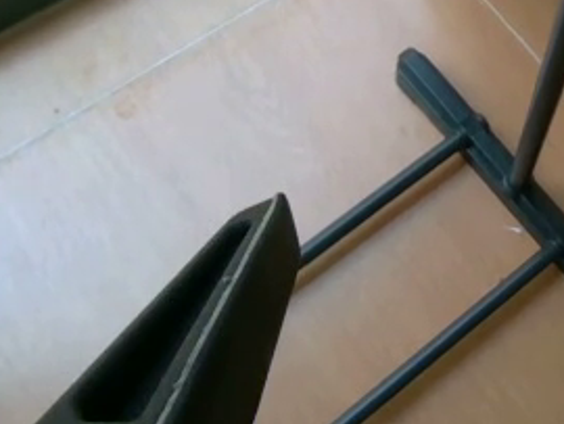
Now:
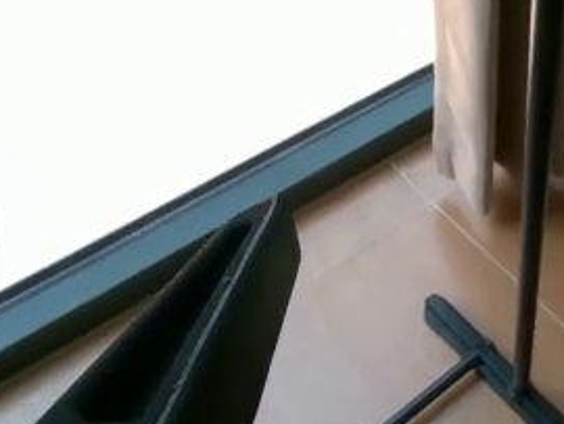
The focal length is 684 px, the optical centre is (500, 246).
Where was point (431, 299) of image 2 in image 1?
[406, 55]
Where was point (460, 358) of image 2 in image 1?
[443, 136]
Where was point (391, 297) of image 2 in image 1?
[352, 47]
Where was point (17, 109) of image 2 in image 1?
out of view
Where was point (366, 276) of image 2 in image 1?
[320, 15]
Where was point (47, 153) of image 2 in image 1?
out of view
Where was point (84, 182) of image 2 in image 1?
out of view
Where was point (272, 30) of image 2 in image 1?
out of view
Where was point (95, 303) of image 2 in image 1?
out of view
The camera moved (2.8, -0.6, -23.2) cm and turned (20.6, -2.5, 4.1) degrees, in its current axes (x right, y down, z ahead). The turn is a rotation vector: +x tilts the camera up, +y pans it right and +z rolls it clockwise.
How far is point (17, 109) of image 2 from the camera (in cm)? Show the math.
Match in image 1: out of view, so can't triangulate
Depth ~ 89.1 cm
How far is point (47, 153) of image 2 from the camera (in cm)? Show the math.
Match in image 1: out of view, so can't triangulate
Depth ~ 94.7 cm
